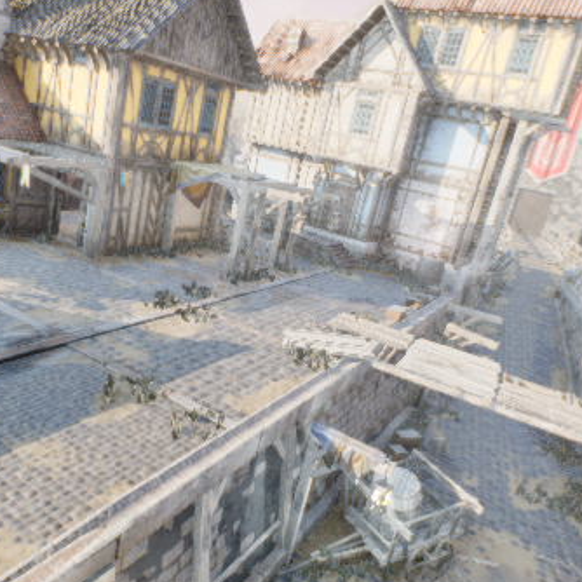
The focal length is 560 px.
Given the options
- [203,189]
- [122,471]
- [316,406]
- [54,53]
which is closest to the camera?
[122,471]

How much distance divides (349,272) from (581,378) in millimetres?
9668

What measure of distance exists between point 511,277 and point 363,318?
20.9 metres

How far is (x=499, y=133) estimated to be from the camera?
71.2 feet

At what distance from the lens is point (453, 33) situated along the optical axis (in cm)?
2153

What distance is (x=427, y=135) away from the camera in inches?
906

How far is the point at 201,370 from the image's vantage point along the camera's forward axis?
10.6 metres

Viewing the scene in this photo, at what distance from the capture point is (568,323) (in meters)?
27.3

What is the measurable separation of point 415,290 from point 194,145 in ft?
32.2

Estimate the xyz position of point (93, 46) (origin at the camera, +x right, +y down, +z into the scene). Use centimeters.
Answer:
(-540, -662, 1463)

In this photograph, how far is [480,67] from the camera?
21.3m

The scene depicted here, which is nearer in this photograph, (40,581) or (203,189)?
(40,581)

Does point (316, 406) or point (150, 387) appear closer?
point (150, 387)

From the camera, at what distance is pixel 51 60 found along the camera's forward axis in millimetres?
16119

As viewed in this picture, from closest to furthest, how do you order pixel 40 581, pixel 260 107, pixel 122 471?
pixel 40 581 → pixel 122 471 → pixel 260 107

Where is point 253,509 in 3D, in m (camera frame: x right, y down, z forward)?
(-0.69, 3.80, 9.62)

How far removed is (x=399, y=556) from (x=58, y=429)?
7040mm

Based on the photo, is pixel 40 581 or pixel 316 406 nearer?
pixel 40 581

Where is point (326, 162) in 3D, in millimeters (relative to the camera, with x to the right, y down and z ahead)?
(1327, -5236, 23274)

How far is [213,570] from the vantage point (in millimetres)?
8651

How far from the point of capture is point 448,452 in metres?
17.0

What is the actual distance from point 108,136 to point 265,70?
41.8 ft

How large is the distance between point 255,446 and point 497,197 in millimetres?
16646
